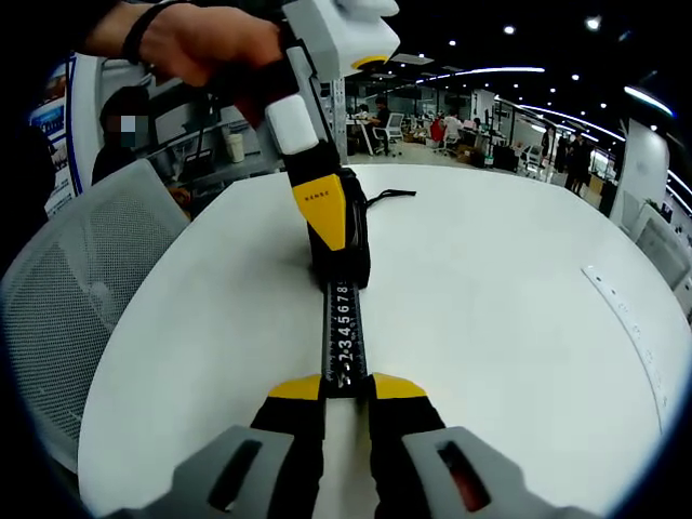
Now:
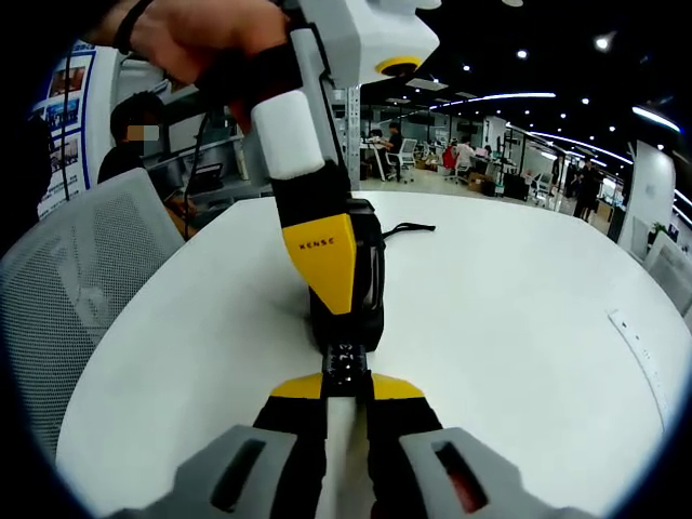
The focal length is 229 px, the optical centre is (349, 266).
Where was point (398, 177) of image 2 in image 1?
[386, 151]
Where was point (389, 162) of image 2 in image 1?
[377, 137]
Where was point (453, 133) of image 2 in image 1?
[441, 106]
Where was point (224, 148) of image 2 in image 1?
[212, 134]
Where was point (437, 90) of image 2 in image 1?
[423, 64]
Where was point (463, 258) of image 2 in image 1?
[443, 220]
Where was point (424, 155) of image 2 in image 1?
[411, 128]
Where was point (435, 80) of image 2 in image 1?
[420, 55]
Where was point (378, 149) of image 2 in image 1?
[365, 125]
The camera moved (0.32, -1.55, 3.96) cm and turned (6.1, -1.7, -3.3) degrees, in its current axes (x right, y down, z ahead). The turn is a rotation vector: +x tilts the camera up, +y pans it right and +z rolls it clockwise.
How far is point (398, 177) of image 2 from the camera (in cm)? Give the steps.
Same point in image 1: (386, 151)
Lens distortion: too large to triangulate
Estimated depth ≈ 396.4 cm
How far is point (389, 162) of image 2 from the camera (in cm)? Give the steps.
Same point in image 1: (377, 137)
Lens distortion: too large to triangulate
Estimated depth ≈ 389.0 cm
